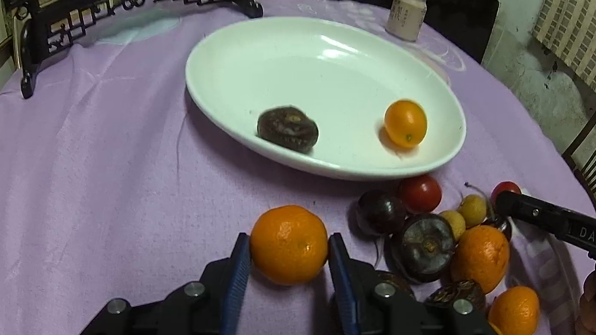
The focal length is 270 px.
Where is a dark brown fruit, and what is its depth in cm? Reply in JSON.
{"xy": [284, 126], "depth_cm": 16.2}
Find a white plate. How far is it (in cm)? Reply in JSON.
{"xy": [335, 71], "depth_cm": 26.8}
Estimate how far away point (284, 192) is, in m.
0.167
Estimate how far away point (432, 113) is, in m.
0.232
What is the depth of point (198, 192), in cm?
15.7
